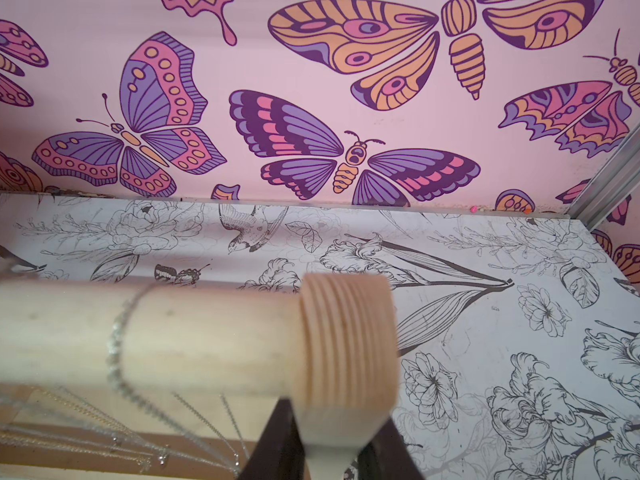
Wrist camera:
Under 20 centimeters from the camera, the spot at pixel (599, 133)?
no
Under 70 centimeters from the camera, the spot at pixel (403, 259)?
yes
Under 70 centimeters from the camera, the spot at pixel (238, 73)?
yes
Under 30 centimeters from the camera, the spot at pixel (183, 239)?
no
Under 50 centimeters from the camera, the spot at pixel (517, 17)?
yes
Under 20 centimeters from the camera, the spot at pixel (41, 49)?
no
